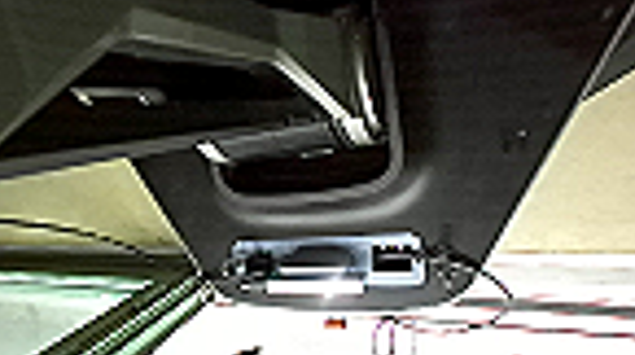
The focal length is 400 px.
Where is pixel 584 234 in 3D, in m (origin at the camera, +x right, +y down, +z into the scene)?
(0.448, 0.096, 0.647)

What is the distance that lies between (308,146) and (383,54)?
114mm

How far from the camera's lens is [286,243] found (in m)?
0.49

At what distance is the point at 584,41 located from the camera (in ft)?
1.11

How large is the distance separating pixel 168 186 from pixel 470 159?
0.39 m

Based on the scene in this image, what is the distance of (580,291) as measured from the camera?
2.187ft

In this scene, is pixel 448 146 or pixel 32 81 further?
pixel 448 146

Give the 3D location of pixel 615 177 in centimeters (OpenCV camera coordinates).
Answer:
(47.0, 0.0, 60.8)

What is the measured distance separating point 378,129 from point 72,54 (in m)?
0.29

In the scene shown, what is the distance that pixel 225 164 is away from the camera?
48.1cm

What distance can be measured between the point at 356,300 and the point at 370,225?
103mm

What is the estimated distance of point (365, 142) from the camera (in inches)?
15.05

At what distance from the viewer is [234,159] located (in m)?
0.46

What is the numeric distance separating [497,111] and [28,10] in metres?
0.36

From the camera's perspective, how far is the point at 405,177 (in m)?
0.40

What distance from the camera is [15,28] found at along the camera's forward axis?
0.332ft

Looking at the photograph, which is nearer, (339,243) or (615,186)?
(339,243)

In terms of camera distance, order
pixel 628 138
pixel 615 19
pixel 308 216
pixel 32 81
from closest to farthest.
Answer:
pixel 32 81 → pixel 615 19 → pixel 308 216 → pixel 628 138

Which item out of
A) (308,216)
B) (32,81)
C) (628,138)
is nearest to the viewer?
(32,81)

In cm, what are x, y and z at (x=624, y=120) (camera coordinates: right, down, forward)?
(46.7, -8.7, 58.8)

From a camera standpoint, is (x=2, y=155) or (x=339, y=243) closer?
(x=2, y=155)

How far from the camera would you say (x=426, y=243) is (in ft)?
1.35

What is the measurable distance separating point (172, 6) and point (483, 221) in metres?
0.35
